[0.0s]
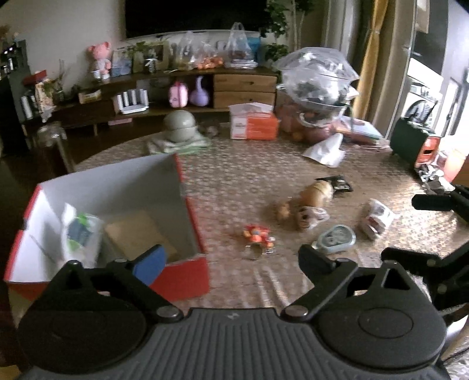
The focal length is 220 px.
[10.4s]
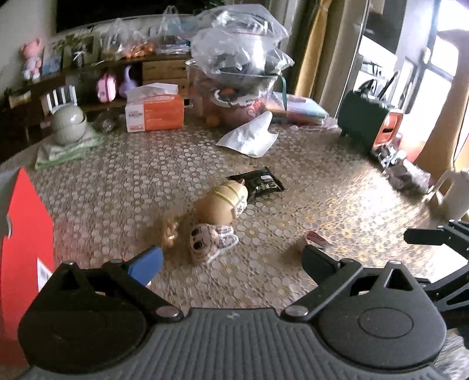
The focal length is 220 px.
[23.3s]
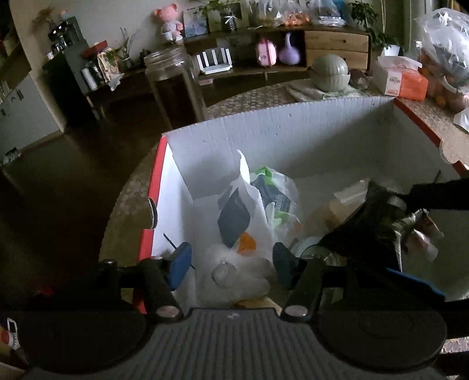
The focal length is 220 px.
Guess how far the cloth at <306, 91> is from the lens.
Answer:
around 41.1 cm
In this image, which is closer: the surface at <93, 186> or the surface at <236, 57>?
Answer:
the surface at <93, 186>
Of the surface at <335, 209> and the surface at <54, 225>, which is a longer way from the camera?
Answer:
the surface at <54, 225>
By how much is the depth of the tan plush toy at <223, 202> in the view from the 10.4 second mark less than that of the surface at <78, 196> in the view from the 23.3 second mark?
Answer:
98.1 cm
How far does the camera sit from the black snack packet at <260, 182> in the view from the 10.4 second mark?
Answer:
around 33.2 cm
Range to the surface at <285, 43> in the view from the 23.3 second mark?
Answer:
around 127.7 cm
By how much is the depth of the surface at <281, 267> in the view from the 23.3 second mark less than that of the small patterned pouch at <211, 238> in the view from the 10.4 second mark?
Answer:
12.6 cm
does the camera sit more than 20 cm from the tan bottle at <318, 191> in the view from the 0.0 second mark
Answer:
yes
